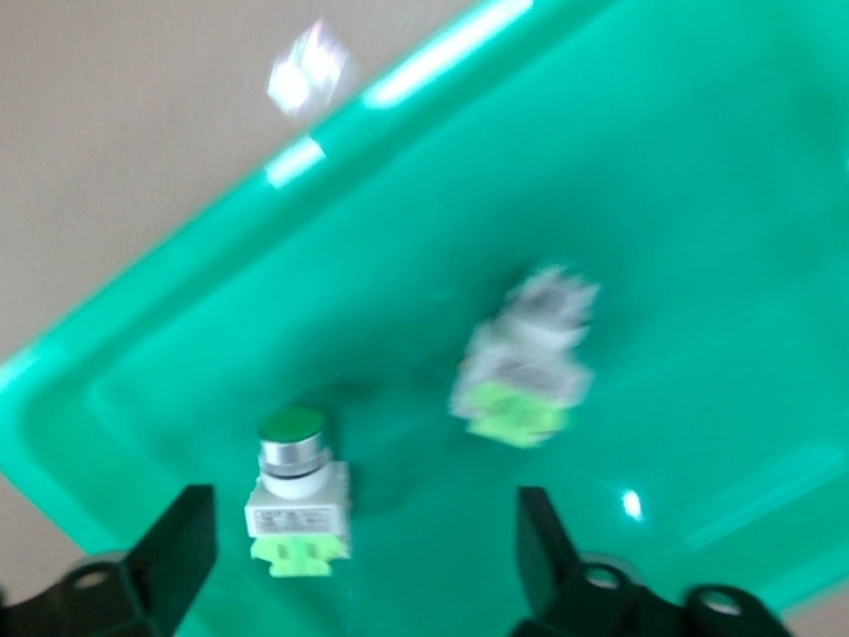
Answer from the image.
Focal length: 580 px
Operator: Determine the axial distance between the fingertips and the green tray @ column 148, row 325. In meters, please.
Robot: 0.052
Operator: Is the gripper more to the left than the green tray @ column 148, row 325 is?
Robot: No
